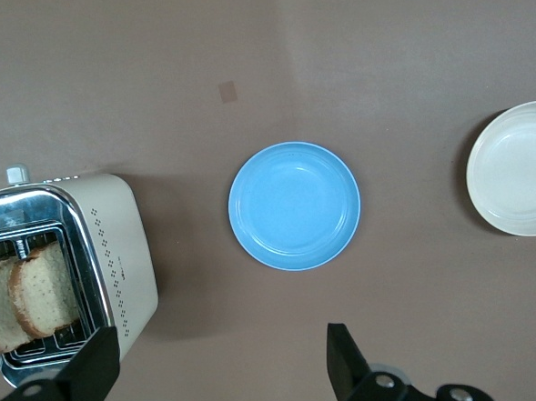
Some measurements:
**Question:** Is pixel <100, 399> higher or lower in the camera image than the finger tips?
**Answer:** lower

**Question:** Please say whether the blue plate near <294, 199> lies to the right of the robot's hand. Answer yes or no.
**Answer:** yes

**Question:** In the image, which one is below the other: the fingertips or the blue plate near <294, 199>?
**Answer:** the fingertips

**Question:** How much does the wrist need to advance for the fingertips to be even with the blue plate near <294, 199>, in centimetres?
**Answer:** about 38.8 cm

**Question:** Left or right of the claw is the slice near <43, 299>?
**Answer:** left

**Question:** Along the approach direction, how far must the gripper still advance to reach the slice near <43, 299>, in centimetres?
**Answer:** about 21.5 cm

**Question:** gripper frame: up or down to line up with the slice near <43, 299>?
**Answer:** down

